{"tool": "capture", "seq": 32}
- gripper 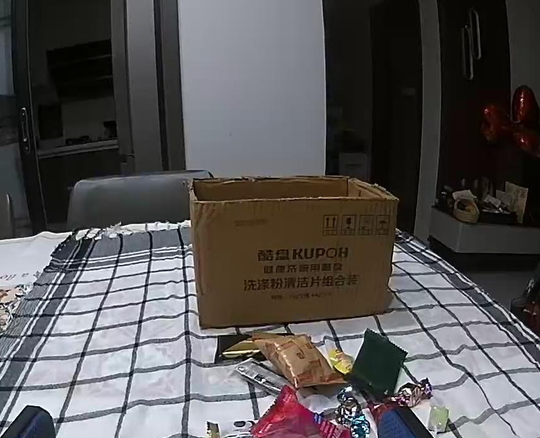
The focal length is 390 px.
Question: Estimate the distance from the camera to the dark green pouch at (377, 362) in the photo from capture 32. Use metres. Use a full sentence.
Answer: The dark green pouch at (377, 362) in the photo from capture 32 sits 0.36 meters from the camera.

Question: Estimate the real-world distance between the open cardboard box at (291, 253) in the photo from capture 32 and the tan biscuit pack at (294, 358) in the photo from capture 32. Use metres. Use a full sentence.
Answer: The 3D distance between the open cardboard box at (291, 253) in the photo from capture 32 and the tan biscuit pack at (294, 358) in the photo from capture 32 comes to 0.13 meters.

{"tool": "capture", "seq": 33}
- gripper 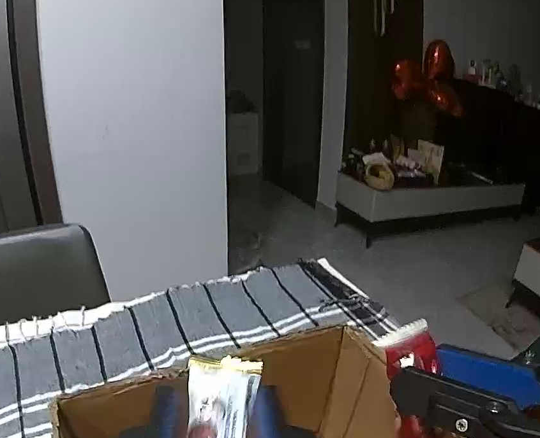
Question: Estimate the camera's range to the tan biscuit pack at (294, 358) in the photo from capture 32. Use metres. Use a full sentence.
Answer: The camera is separated from the tan biscuit pack at (294, 358) in the photo from capture 32 by 0.32 meters.

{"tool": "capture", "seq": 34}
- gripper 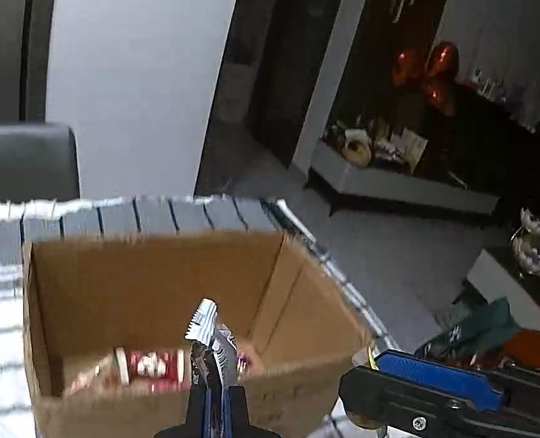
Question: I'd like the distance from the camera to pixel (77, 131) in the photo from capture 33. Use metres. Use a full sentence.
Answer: The distance between the lens and pixel (77, 131) in the photo from capture 33 is 1.13 meters.

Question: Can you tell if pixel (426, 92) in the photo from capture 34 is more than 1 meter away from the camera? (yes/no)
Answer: yes

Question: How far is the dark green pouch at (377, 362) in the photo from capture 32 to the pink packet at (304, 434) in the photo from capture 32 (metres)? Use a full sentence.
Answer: The direct distance between the dark green pouch at (377, 362) in the photo from capture 32 and the pink packet at (304, 434) in the photo from capture 32 works out to 0.13 meters.

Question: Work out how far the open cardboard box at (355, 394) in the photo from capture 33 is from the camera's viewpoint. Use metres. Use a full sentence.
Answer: Along the camera's viewing axis, the open cardboard box at (355, 394) in the photo from capture 33 is 0.30 meters out.

